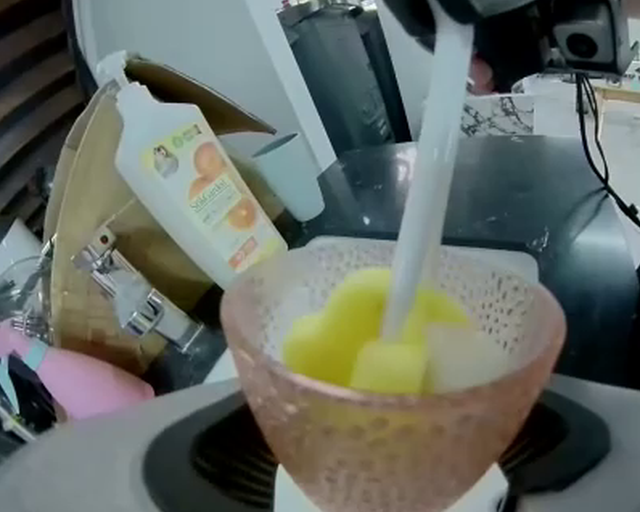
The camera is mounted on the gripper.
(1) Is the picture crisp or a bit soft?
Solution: A bit soft and blurry
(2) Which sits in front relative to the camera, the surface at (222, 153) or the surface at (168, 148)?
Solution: surface at (168, 148)
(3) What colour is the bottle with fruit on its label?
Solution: White
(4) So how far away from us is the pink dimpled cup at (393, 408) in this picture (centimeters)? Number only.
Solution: 4.1
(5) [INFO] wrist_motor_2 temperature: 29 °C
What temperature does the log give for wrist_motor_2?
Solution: The log gives a temperature of 29 °C.
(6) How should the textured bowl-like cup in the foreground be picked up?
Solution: Gently, keeping it upright
